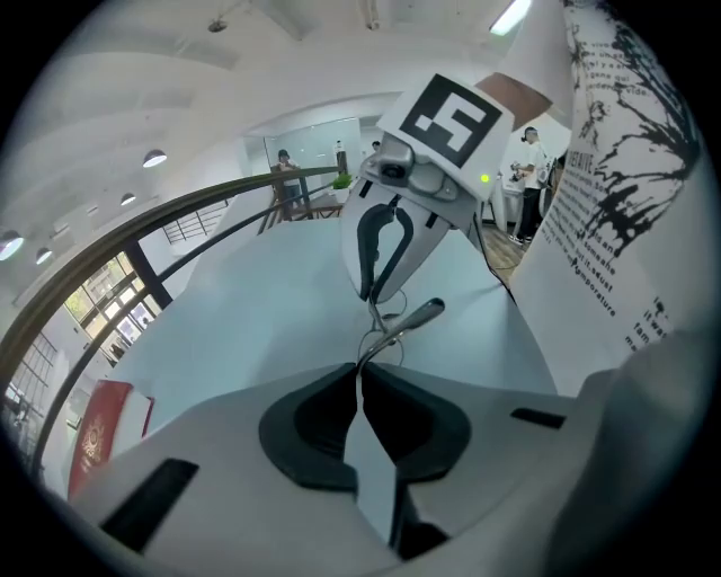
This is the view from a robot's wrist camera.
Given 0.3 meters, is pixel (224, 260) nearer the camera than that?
No
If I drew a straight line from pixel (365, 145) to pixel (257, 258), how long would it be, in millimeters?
Approximately 5703 millimeters.
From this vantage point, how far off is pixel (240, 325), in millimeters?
Depth: 265 millimeters.
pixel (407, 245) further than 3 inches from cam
Yes
